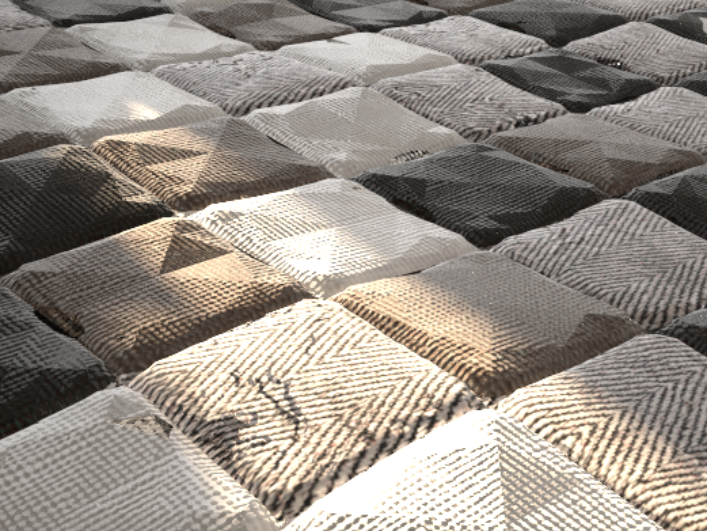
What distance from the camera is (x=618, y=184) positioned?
0.67 meters

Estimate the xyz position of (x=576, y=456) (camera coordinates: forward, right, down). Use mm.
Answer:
(442, 80, 68)

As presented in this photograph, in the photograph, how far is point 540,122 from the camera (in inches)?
29.7

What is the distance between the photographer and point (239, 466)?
0.43 meters

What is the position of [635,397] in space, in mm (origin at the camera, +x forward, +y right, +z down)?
(474, 110, 51)

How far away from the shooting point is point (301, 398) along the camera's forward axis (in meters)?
0.46

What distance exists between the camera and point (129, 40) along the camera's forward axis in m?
0.87

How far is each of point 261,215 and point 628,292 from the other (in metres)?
0.18

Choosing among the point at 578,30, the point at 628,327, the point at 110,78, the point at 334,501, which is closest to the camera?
the point at 334,501

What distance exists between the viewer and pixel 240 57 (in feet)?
2.75

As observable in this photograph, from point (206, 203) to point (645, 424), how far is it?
10.3 inches

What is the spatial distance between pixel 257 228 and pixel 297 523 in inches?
8.3

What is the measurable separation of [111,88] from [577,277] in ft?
1.12

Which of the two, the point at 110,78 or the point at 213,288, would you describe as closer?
the point at 213,288

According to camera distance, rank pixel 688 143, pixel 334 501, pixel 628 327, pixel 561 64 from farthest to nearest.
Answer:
pixel 561 64, pixel 688 143, pixel 628 327, pixel 334 501

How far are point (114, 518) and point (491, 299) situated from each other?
0.65 feet

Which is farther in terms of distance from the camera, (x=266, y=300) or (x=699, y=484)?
(x=266, y=300)

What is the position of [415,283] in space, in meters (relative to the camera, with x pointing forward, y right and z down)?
(0.55, 0.03, 0.01)

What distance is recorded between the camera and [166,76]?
2.61 ft

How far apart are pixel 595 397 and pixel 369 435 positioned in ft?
0.30

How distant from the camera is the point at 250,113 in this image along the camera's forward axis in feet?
2.42

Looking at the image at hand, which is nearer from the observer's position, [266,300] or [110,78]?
[266,300]

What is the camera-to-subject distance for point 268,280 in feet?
1.78
